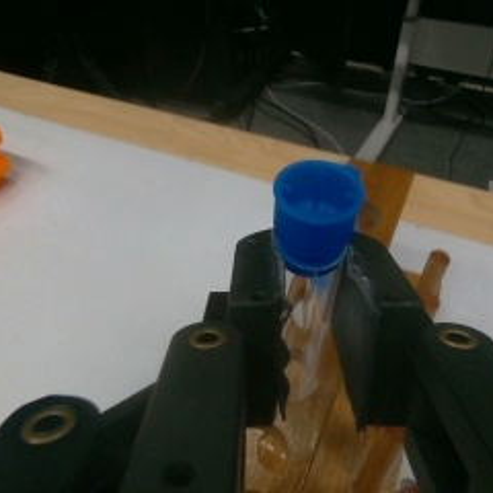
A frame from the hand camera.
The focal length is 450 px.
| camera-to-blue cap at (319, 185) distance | 8cm |
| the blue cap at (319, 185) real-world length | 2cm |
